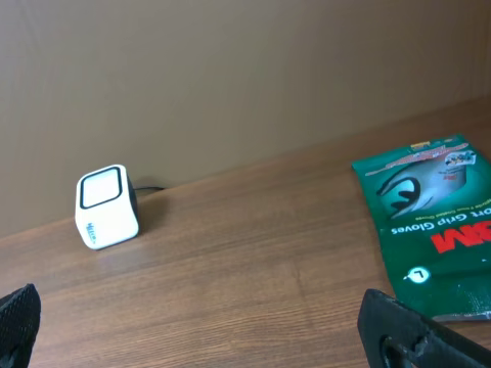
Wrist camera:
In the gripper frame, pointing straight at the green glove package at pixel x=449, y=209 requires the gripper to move down.
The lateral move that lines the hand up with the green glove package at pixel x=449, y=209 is 10.1 inches right.
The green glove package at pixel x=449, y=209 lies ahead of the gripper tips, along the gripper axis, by 8.9 inches.
